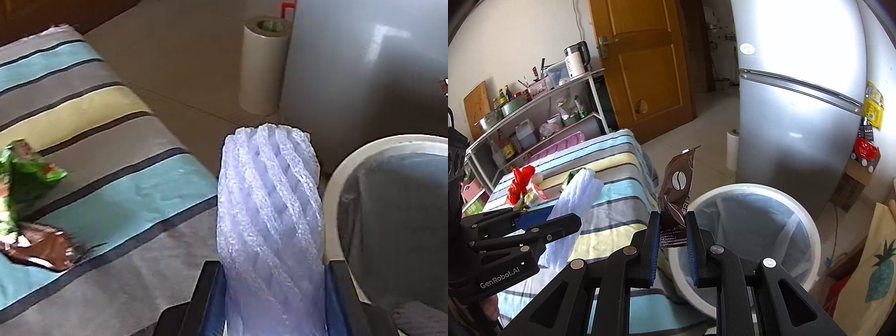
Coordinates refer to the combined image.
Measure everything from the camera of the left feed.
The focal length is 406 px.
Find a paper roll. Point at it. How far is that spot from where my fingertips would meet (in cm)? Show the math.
Where the fingertips would meet: at (276, 272), depth ≈ 13.1 cm
Paper roll: at (263, 63), depth ≈ 101.1 cm
Forward = object depth - fingertip depth = 101.1 - 13.1 = 88.0 cm
Right of the fingertips ≈ -3.6 cm
Down from the fingertips ≈ -30.1 cm
Distance = √(forward² + right² + down²) = √(88.0² + (-3.6)² + (-30.1)²) = 93.1 cm
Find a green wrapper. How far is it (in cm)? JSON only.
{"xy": [13, 184], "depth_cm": 18.9}
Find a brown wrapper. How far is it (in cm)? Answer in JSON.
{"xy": [39, 244], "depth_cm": 18.9}
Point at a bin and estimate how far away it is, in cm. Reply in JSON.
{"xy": [335, 194], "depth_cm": 31.6}
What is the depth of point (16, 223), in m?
0.19
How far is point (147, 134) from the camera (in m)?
0.28
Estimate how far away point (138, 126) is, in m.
0.28
